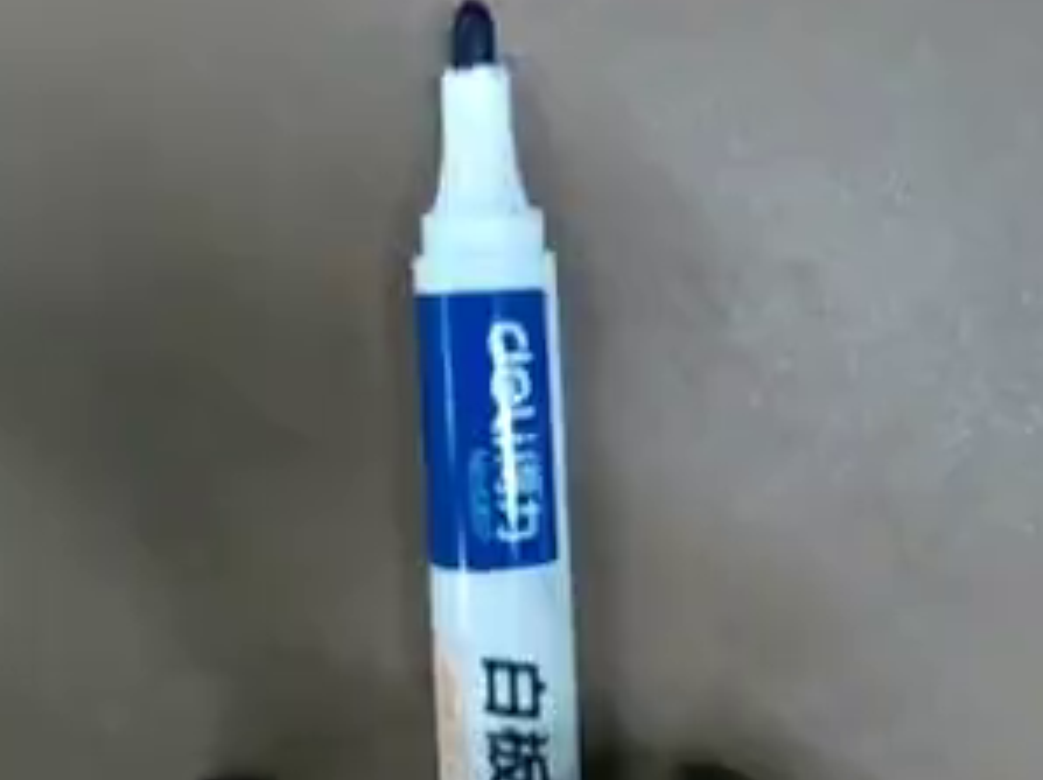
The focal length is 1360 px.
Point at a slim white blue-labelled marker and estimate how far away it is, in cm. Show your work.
Location: (495, 459)
Edge pixels: (433, 594), (569, 587)
Span in pixels = sqrt((569 - 433)**2 + (594 - 587)**2) = 136 px
Real span ~ 1.4 cm
Distance from the camera = focal length * real span / span in pixels = 1360 * 1.4 / 136 = 14.0 cm
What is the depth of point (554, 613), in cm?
14.1
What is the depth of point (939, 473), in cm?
15.0
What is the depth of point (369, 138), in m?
0.146
